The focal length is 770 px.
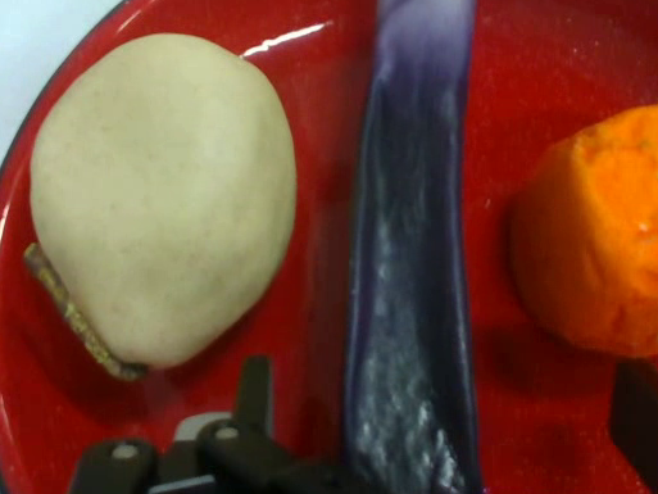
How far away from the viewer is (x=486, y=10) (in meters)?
0.255

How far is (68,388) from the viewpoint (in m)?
0.226

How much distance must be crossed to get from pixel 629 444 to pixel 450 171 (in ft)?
0.257

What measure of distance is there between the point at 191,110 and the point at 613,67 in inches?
5.36

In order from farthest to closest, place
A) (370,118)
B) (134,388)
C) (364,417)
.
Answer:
(134,388)
(370,118)
(364,417)

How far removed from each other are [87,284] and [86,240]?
0.011 metres

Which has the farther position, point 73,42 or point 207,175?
point 73,42

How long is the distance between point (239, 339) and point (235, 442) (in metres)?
0.113

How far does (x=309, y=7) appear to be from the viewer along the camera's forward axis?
26.0 cm

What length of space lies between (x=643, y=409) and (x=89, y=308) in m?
0.130

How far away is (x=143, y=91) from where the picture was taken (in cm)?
19.3

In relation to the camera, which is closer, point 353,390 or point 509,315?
point 353,390

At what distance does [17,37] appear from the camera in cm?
28.6

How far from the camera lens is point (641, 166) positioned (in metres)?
0.185

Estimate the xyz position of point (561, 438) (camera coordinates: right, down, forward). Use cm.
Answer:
(6.4, 5.3, 22.0)

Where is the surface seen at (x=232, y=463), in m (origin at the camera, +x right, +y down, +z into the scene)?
(-0.015, 0.034, 0.121)

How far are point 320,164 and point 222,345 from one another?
0.067 metres

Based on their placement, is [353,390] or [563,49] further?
[563,49]

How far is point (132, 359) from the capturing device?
0.659 ft

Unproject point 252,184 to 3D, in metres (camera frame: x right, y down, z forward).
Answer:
(-0.019, -0.016, 0.195)

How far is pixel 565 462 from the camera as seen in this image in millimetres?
218

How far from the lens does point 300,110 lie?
26.1cm

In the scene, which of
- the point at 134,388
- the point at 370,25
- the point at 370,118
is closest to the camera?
the point at 370,118
